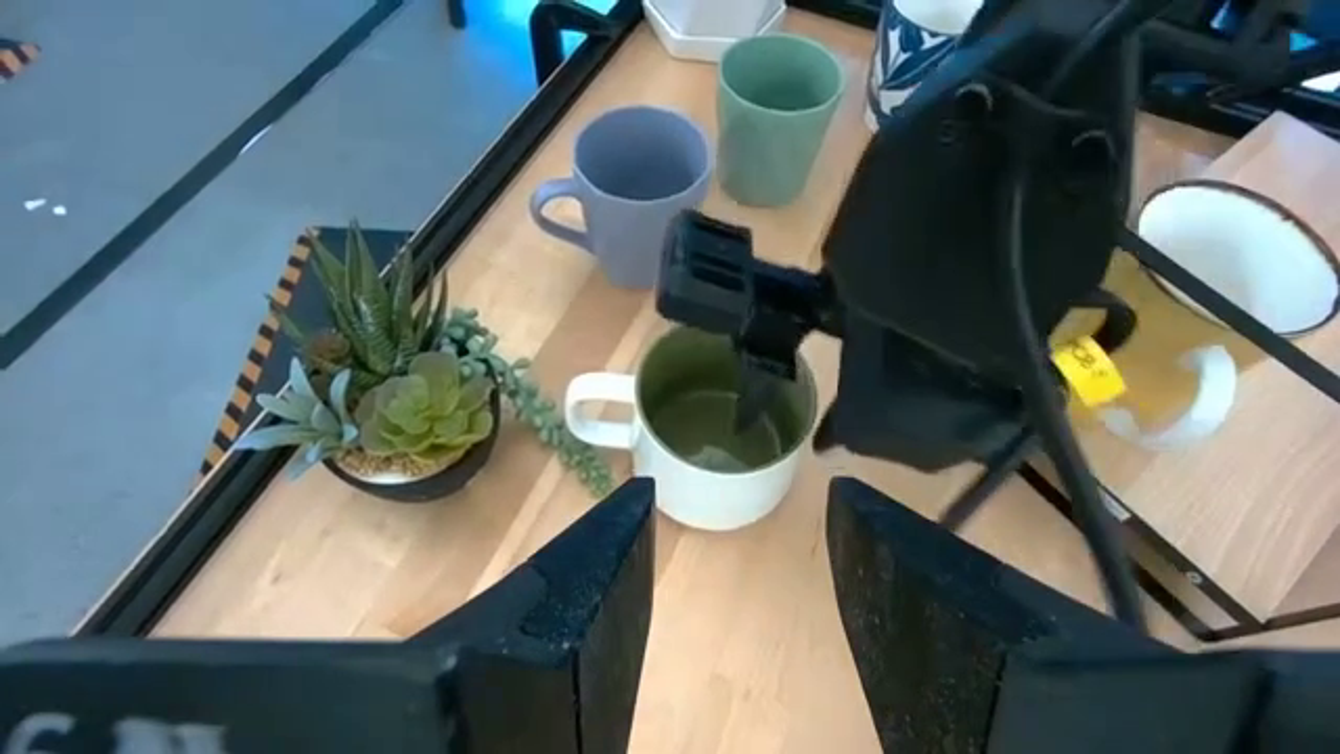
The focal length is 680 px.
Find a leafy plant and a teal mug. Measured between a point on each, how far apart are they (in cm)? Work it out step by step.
Leafy plant: pixel (386, 401), depth: about 35.4 cm
Teal mug: pixel (782, 116), depth: about 45.4 cm
Offset across the image: about 29.2 cm
Depth offset = 45.4 - 35.4 = 10.0 cm
Distance = sqrt(offset across the image^2 + depth offset^2) = sqrt(29.2^2 + 10.0^2) = 30.9 cm
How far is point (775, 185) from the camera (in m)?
0.518
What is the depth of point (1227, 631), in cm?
37.7
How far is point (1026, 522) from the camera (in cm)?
41.7
